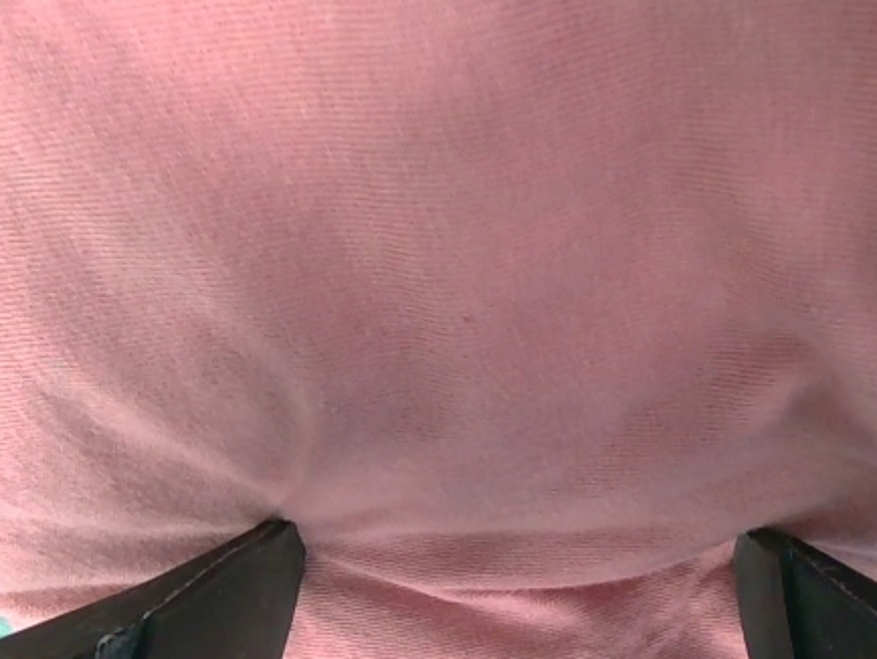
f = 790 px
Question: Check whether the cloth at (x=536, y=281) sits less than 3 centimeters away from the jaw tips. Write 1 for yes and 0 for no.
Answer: 0

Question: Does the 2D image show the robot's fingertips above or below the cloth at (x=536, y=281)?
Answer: below

